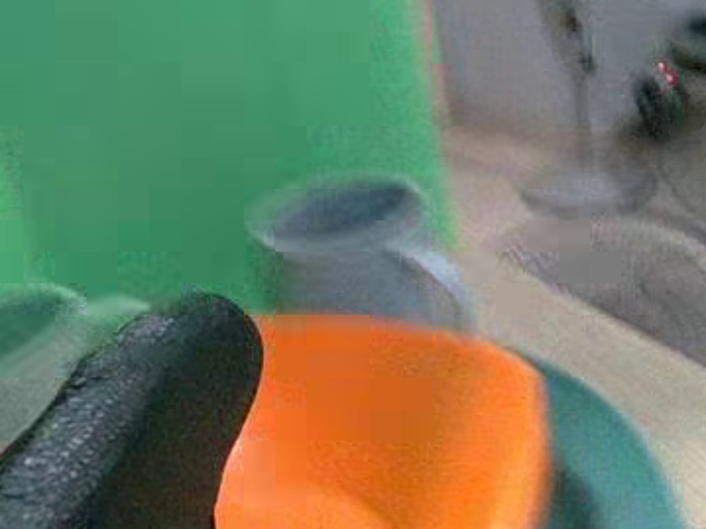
the orange bowl at [376, 500]/point [38, 455] closer to camera	Point [38, 455]
measured depth of point [2, 101]	14.9 inches
measured distance the orange bowl at [376, 500] to point [44, 439]	9.7 inches
Euclidean point [189, 451]–point [2, 101]	13.5 inches
estimated 3D distance, point [185, 325] to point [38, 455]	0.9 inches
sensor-to-point [189, 451] distance	3.1 inches
point [185, 325] depth (from camera)	3.3 inches
